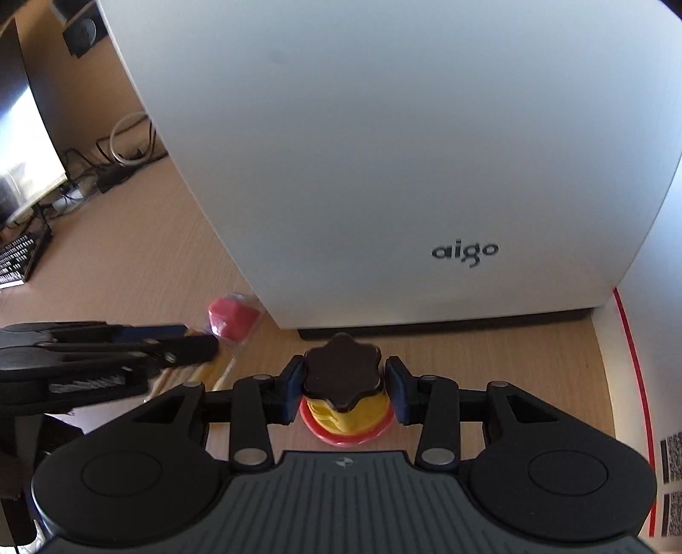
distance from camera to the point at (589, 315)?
0.161m

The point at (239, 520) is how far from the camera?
0.039m

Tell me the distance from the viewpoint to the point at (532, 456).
0.051m

